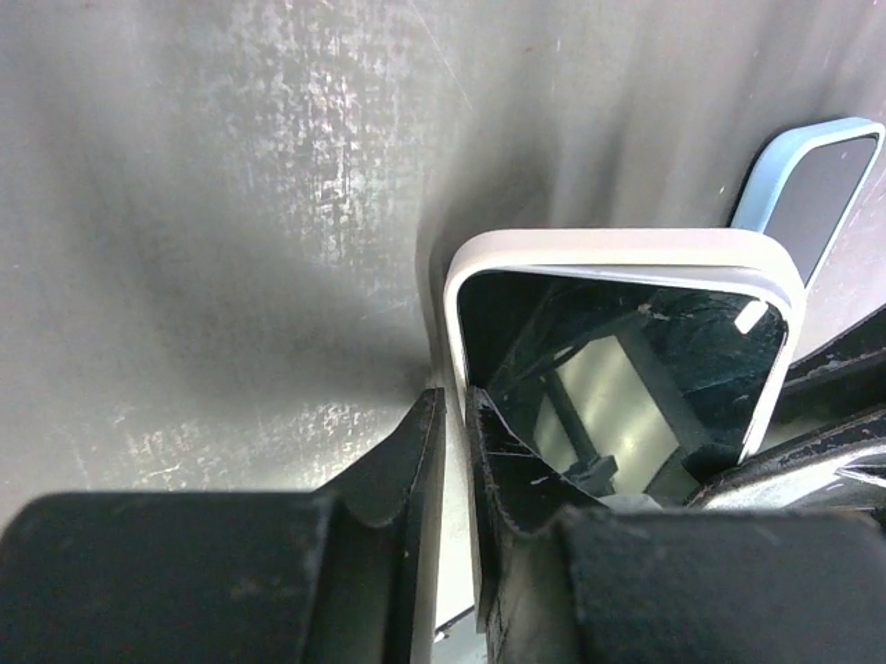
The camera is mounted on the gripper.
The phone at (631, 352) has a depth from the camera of 12.2 centimetres.
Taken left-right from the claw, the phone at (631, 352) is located 4.0 centimetres right.
